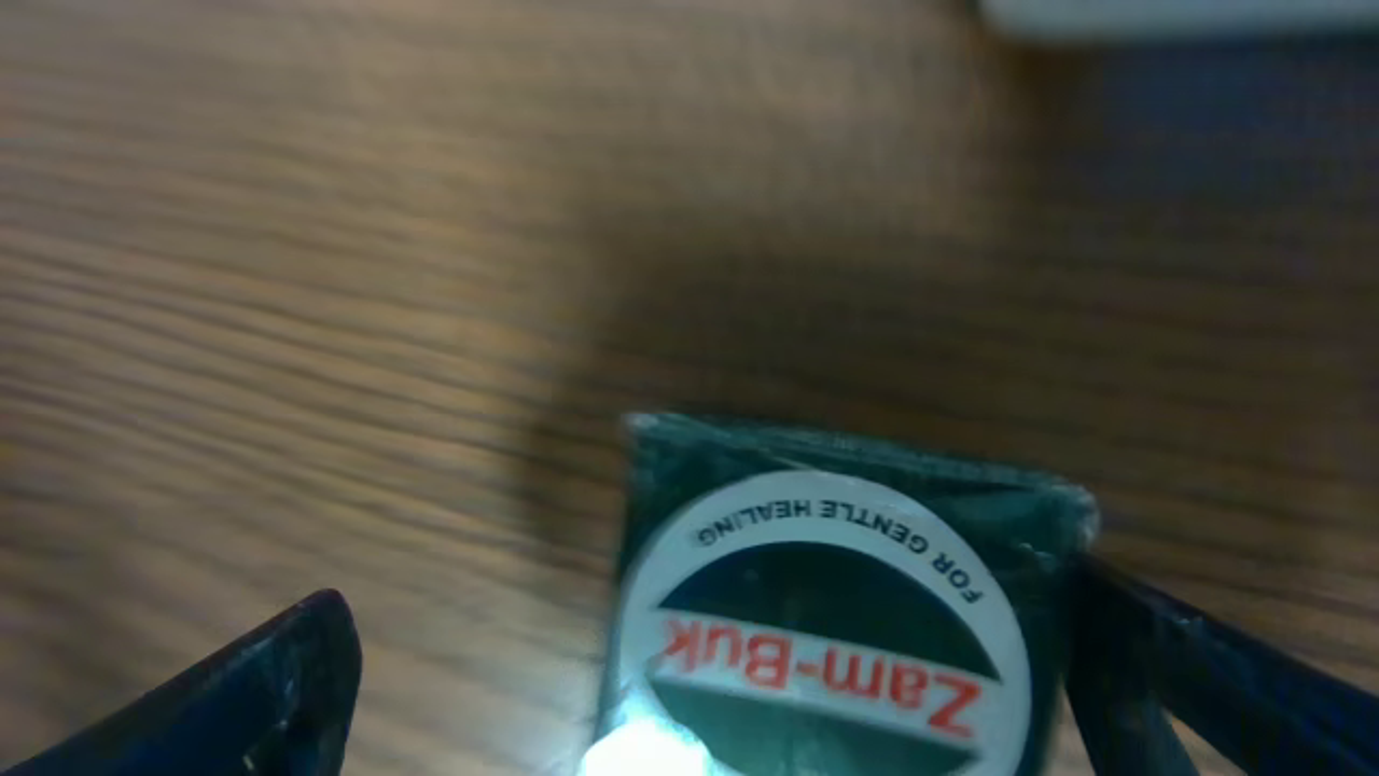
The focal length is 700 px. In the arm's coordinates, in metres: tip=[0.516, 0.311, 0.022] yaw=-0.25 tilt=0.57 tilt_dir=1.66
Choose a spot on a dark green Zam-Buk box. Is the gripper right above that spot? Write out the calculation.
Dark green Zam-Buk box: at (841, 639)
Spot straight below the gripper: (682, 641)
Error right in the picture ≈ 0.021 m
Error up in the picture ≈ 0.002 m
Picture right, in the arm's axes = (cos(yaw), sin(yaw)) = (cos(-0.25), sin(-0.25)) = (0.969, -0.247)
Picture up, in the arm's axes = (-sin(yaw), cos(yaw)) = (0.247, 0.969)
Move = error right × picture right + error up × picture up = 0.021 × (0.969, -0.247) + 0.002 × (0.247, 0.969) = (0.021, -0.003) m
New position = tip + move = (0.516, 0.311) + (0.021, -0.003) = (0.537, 0.308) m
Distance to move = √(0.021² + (-0.003)²) = 0.021 m
Lined up (within 0.02 m)? 0.021 ≥ 0.02, so no
